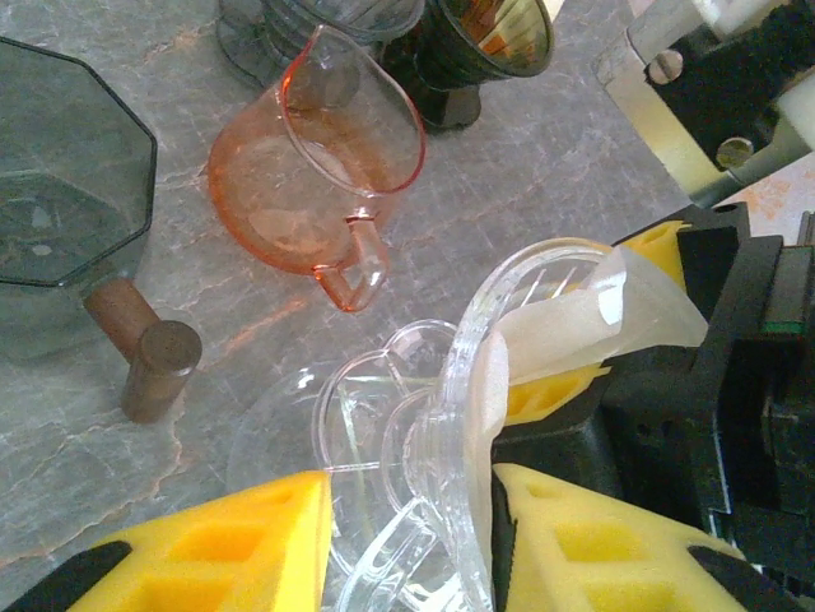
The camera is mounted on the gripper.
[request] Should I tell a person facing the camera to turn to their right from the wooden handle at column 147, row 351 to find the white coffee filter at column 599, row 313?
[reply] no
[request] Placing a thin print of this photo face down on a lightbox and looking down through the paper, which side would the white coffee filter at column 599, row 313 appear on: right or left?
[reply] left
